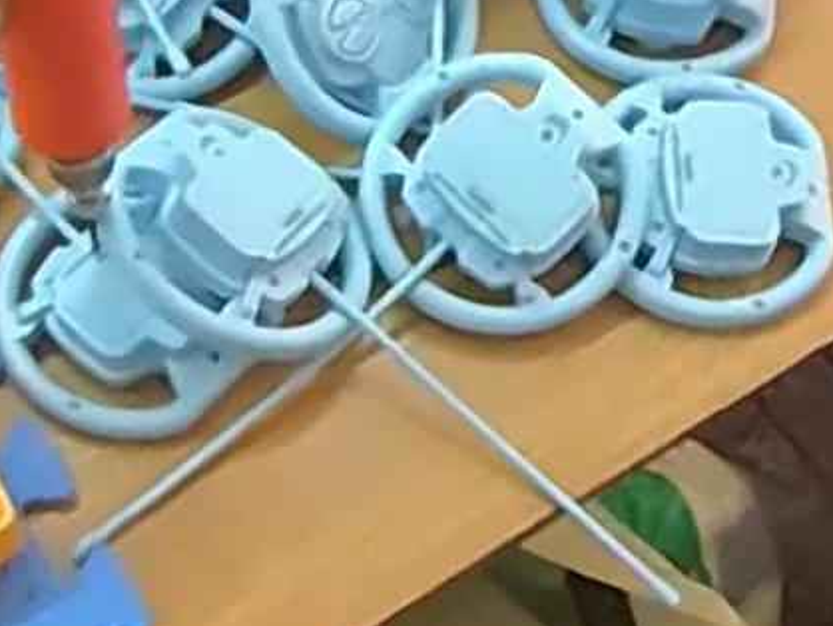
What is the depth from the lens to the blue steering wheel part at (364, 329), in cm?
49.7
